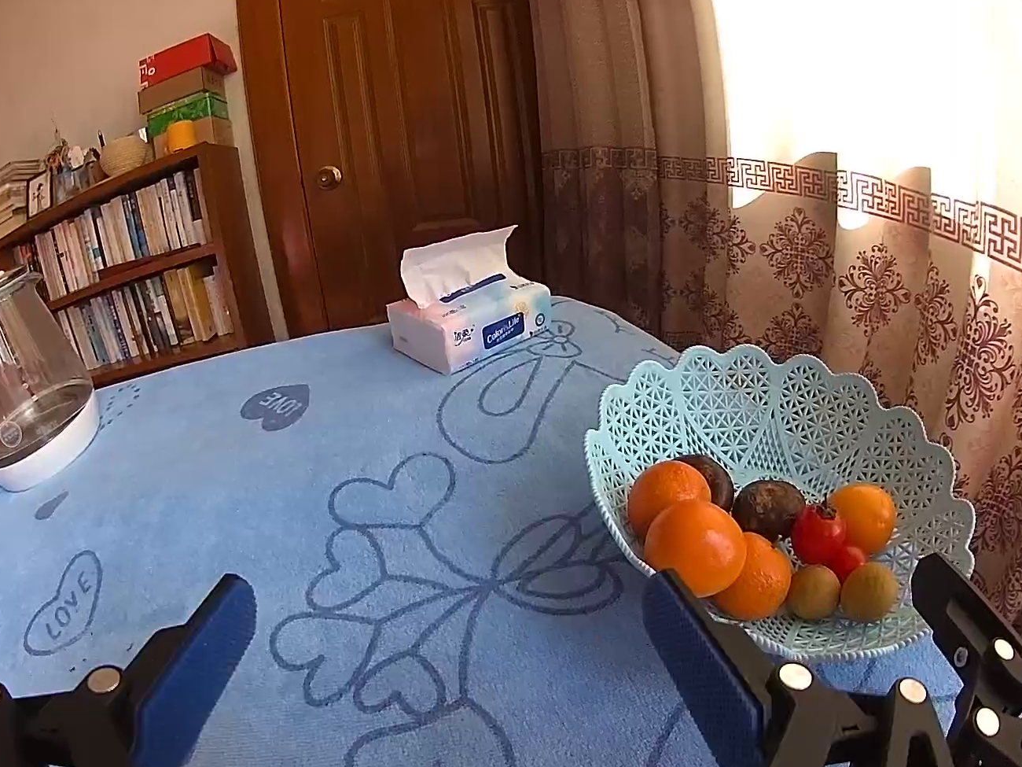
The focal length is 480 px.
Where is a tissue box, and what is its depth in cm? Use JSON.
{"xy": [470, 328], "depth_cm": 39.0}
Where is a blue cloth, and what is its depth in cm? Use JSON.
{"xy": [376, 407], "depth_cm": 36.3}
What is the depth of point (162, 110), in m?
0.88
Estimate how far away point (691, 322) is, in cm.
93.6
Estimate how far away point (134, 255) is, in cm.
104.7
